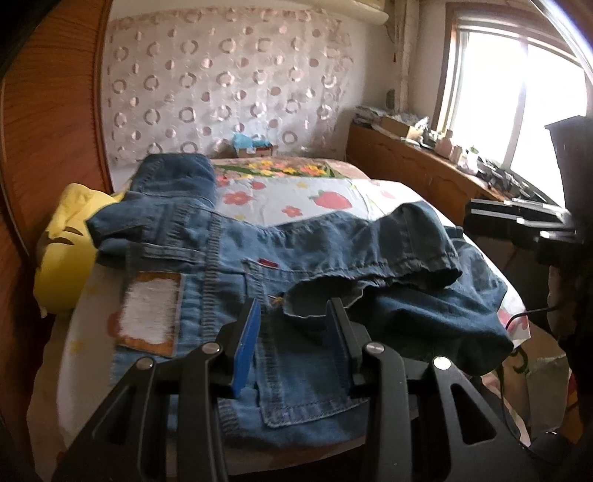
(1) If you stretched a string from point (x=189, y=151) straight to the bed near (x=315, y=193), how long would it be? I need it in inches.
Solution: That's roughly 70.5 inches.
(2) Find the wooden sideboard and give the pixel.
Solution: (x=408, y=167)
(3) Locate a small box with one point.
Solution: (x=252, y=145)
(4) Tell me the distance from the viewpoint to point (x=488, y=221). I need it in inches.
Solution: Estimated at 5.1 inches.
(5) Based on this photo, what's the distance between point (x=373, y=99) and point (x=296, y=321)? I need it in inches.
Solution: Just about 100.7 inches.
